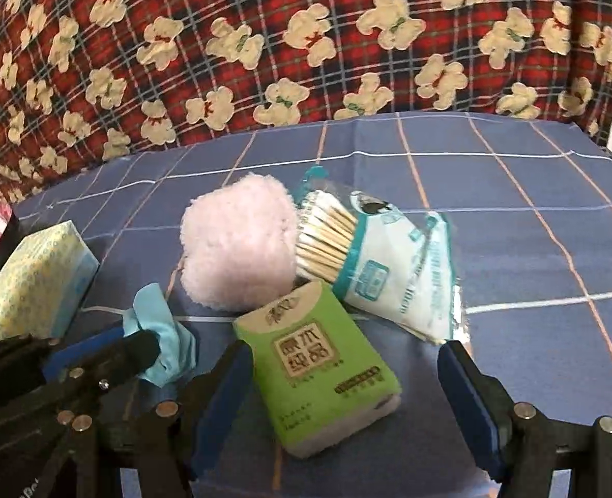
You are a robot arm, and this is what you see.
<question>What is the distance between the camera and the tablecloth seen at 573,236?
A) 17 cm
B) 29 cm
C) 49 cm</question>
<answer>A) 17 cm</answer>
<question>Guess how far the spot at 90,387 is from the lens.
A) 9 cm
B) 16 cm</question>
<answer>A) 9 cm</answer>
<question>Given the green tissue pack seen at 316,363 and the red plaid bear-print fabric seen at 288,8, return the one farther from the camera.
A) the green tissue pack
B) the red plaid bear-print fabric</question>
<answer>B) the red plaid bear-print fabric</answer>
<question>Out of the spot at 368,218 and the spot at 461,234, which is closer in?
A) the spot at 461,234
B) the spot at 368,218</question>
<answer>B) the spot at 368,218</answer>
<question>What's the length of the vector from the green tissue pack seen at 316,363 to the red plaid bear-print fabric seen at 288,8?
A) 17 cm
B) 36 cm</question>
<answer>B) 36 cm</answer>
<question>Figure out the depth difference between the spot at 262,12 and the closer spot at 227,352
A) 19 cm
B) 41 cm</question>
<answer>A) 19 cm</answer>
